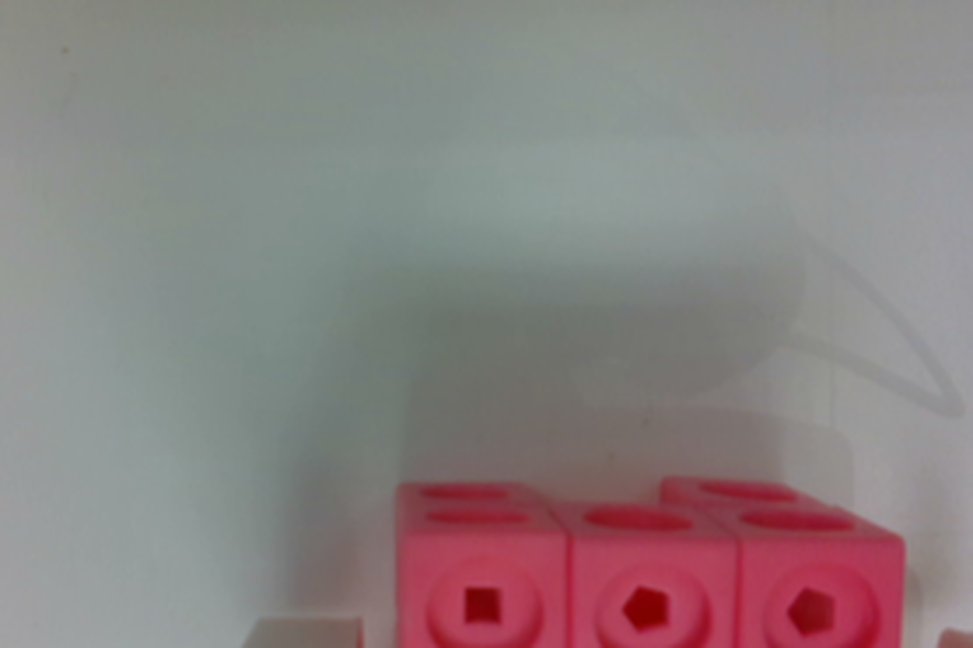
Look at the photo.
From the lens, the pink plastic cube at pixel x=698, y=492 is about 152 millimetres away.
